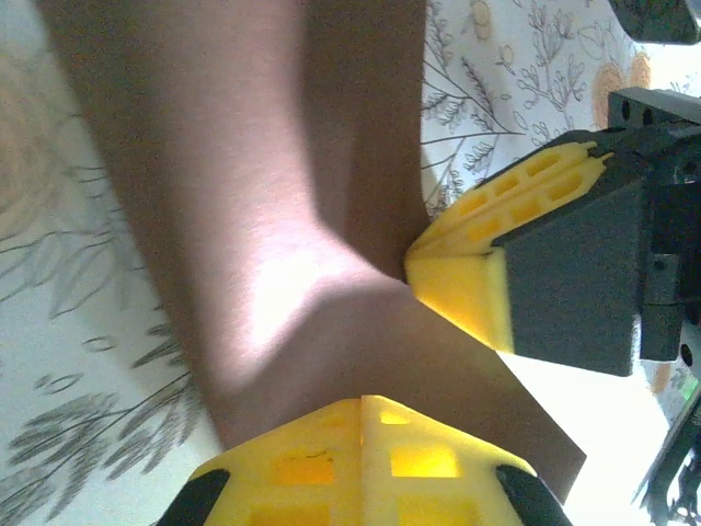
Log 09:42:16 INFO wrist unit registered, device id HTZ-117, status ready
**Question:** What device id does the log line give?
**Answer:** HTZ-117

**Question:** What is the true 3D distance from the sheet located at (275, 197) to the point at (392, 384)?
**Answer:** 6.6 centimetres

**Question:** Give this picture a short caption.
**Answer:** Yellow gripper fingertips work at a brown, fabric-like item on a floral-patterned surface.

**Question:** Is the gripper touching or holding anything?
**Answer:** The yellow fingertip on the right appears to be touching the smooth brown, fabric-like item.

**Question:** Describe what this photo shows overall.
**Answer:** A gripper with yellow, slotted fingertips and black parts is seen close up beside a smooth brown item that looks like fabric. Beneath it is a pale surface printed with leaves and flowers. Bright light falls across part of the scene and leaves strong shadows.

